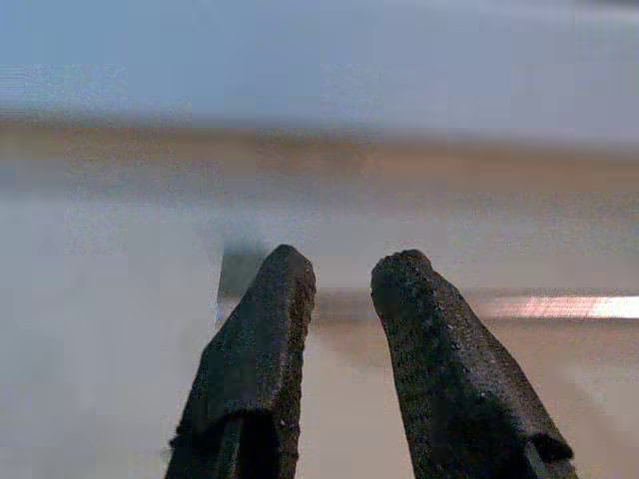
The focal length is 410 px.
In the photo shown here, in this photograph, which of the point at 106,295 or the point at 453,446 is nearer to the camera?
the point at 453,446

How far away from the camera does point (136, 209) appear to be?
0.11 m

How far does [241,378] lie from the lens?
0.200 feet

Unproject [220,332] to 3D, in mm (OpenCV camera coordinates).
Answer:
(-17, 17, 72)

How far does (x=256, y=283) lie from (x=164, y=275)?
57 mm

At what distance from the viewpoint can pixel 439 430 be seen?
66 millimetres

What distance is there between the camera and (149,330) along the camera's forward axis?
142 mm

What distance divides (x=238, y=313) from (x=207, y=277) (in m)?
0.06

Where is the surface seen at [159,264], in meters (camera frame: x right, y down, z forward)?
(-0.049, 0.008, 0.125)

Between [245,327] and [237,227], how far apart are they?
0.169ft

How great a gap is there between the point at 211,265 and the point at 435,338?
0.257ft

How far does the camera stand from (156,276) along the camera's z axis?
0.419 feet

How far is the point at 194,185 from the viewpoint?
4.24 inches

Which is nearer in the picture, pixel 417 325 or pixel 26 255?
pixel 417 325

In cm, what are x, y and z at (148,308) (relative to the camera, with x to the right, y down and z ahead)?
(-5.7, 2.4, 13.6)

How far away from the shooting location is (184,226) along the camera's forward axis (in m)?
0.12

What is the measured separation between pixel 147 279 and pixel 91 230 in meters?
0.02

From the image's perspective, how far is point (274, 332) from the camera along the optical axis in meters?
0.07

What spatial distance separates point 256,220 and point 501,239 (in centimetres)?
7.3

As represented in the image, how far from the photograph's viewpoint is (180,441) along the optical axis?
6.1 cm

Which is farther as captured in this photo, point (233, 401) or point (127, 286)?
point (127, 286)
